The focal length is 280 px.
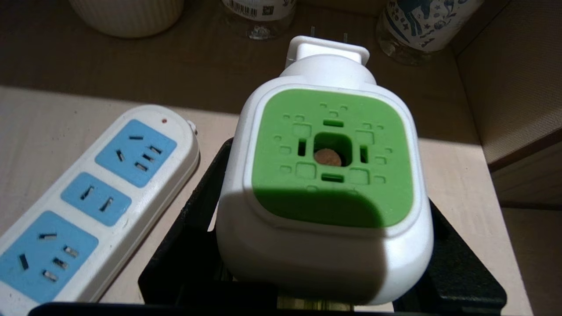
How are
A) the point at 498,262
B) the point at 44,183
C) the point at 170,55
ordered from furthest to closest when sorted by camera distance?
the point at 170,55 → the point at 498,262 → the point at 44,183

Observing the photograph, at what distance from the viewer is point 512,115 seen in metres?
0.217

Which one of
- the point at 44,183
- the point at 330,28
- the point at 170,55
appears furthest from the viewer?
the point at 330,28

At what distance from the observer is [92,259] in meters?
0.136

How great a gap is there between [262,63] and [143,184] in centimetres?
14.5

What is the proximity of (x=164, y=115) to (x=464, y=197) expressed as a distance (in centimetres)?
22.8

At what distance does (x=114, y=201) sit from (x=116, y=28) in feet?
0.497

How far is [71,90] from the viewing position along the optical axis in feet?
0.676

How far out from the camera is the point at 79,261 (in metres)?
0.135

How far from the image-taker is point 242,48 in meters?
0.249

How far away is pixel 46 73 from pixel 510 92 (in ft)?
1.169

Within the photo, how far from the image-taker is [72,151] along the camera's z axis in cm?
18.3

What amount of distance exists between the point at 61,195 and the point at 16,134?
0.077m

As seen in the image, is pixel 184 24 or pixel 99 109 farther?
pixel 184 24

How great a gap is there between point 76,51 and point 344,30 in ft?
0.781

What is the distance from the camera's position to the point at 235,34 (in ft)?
0.837

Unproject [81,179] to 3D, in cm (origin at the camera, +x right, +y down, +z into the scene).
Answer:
(-10.9, 1.1, 15.2)

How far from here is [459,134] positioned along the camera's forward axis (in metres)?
0.246

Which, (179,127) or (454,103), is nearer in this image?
(179,127)

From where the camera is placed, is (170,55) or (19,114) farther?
(170,55)

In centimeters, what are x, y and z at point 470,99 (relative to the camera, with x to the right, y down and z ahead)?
(17.7, -5.6, 26.2)

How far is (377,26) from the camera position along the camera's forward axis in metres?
0.276

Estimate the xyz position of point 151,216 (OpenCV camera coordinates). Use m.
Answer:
(-0.075, 0.033, 0.162)
